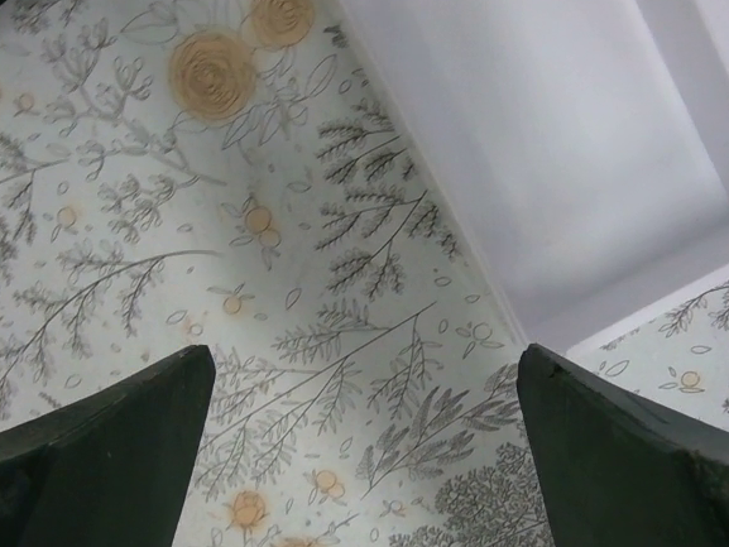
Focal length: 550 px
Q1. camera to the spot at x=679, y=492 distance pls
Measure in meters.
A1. 0.071 m

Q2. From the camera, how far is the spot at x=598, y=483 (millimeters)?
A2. 97 mm

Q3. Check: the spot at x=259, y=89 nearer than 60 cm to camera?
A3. yes

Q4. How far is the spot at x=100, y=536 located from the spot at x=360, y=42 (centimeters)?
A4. 20.7 cm

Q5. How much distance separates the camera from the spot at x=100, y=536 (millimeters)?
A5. 88 mm

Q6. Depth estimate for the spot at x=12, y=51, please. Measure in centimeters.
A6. 24.9 cm

